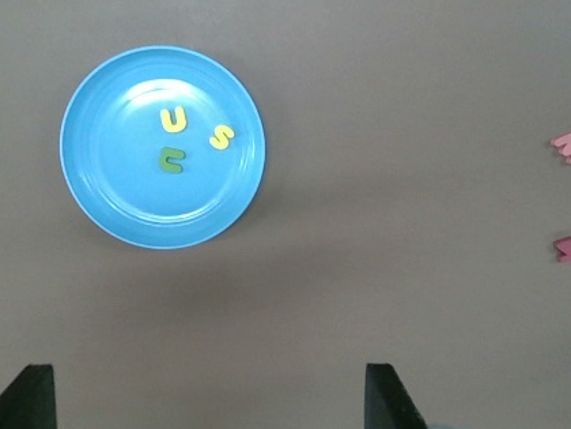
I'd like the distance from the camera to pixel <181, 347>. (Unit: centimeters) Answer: 57.4 centimeters
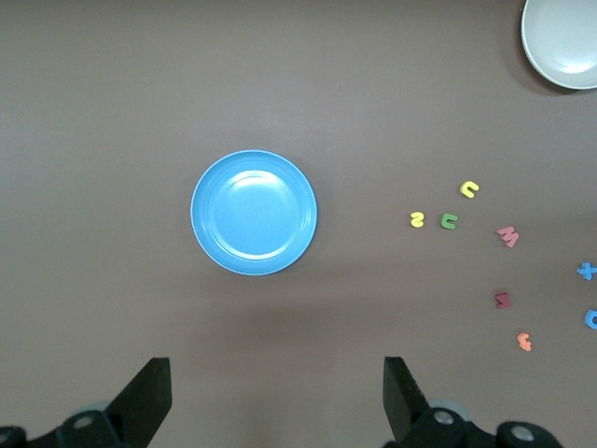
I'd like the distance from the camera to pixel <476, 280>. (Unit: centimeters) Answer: 61.0 centimeters
